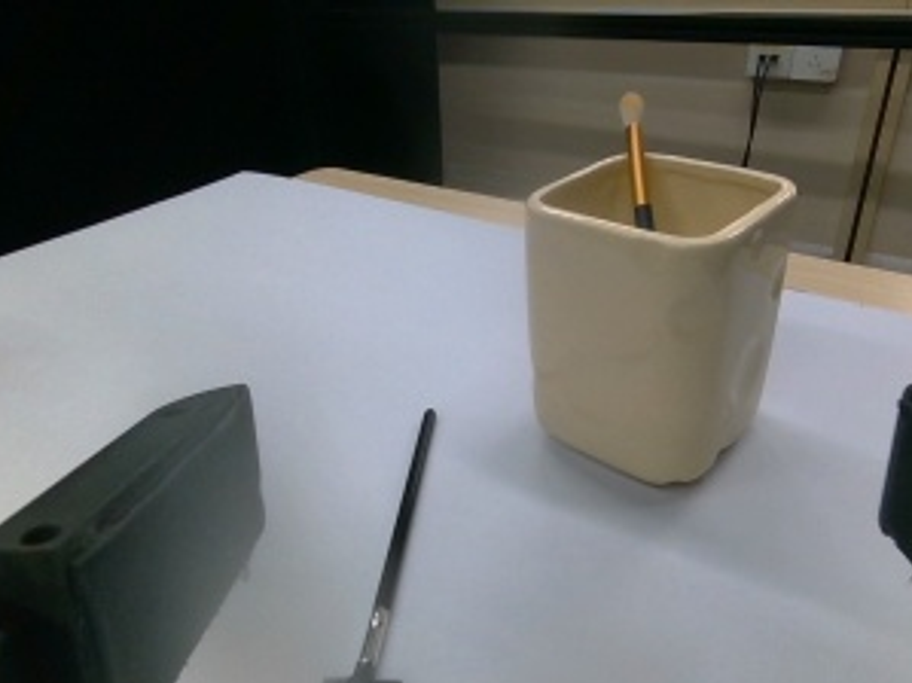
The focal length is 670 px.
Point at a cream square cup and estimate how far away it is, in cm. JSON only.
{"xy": [654, 300], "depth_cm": 22.1}
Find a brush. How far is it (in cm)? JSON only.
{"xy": [632, 102], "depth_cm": 28.1}
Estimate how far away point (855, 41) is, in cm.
92.1
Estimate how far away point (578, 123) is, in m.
1.586
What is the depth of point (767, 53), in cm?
129.6
